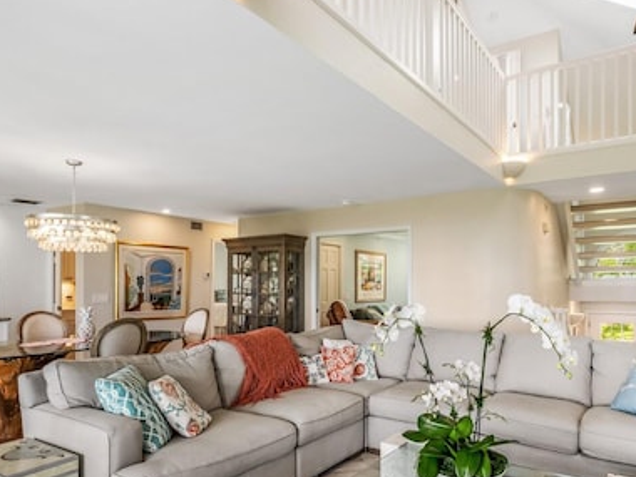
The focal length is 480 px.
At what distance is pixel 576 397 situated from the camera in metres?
3.05

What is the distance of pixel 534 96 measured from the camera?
5.90 metres

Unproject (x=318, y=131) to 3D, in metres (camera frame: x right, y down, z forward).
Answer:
(0.02, -0.70, 3.27)

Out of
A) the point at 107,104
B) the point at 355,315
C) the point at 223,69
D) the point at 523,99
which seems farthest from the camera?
the point at 355,315

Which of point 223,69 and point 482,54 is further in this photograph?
point 482,54

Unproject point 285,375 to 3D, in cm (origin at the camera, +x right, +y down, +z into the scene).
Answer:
(-24, 103, 352)

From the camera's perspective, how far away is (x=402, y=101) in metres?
3.02

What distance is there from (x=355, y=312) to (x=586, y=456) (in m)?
5.53

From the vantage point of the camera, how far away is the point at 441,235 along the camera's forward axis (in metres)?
5.37

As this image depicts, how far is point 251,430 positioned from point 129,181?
3.07 metres

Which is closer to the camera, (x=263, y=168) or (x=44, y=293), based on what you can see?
(x=263, y=168)

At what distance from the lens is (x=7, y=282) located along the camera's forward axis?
644 centimetres

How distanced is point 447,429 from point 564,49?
23.3 feet

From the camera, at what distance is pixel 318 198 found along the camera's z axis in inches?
219

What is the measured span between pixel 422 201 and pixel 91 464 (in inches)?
171

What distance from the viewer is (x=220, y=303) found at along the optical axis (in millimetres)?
8037

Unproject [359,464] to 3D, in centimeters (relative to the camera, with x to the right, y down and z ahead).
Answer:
(29, 161, 325)

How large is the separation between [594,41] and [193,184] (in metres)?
5.77

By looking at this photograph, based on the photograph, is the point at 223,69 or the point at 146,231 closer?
the point at 223,69

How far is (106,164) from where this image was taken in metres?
4.16

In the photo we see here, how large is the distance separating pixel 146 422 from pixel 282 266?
386 cm

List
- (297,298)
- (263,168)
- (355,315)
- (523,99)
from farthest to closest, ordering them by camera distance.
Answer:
(355,315) → (297,298) → (523,99) → (263,168)

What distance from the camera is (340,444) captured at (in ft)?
10.4
